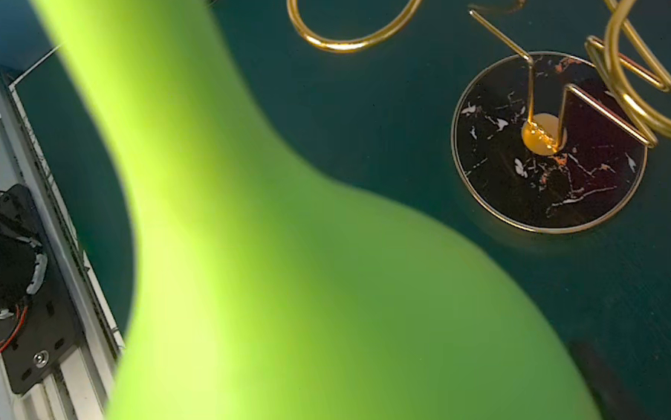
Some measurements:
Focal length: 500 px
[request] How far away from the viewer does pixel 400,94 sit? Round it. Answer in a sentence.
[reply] It's 48 centimetres away.
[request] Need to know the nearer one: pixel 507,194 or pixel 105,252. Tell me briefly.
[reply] Should be pixel 507,194.
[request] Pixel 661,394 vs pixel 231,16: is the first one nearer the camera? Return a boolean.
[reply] True
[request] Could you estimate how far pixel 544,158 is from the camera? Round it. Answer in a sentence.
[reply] It's about 41 centimetres away.
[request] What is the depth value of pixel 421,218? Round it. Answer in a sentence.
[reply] The camera is 7 centimetres from pixel 421,218.
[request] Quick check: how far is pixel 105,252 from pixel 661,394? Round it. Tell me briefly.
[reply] About 49 centimetres, straight-line.
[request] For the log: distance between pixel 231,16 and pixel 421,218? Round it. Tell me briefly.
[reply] Approximately 57 centimetres.
